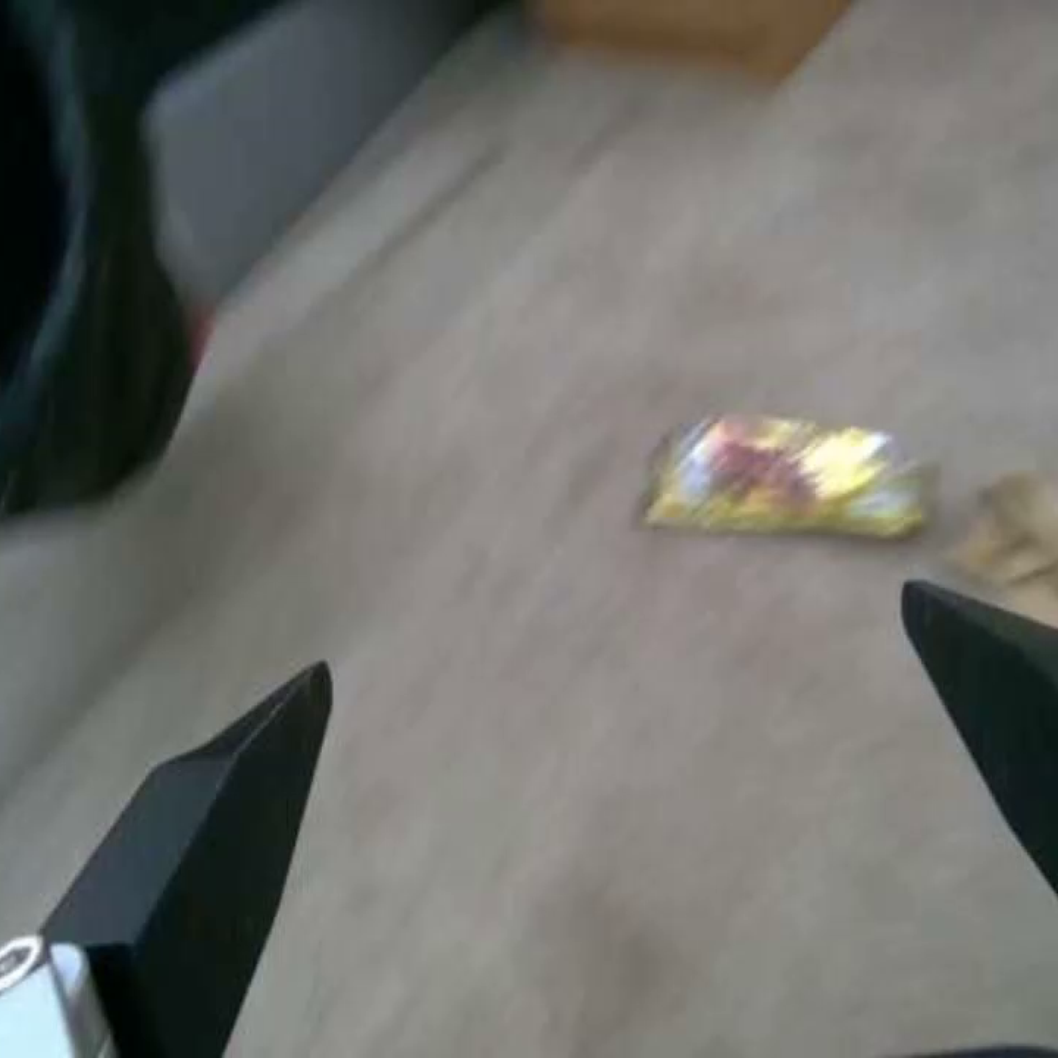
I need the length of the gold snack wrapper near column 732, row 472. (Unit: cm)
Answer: around 19.7 cm
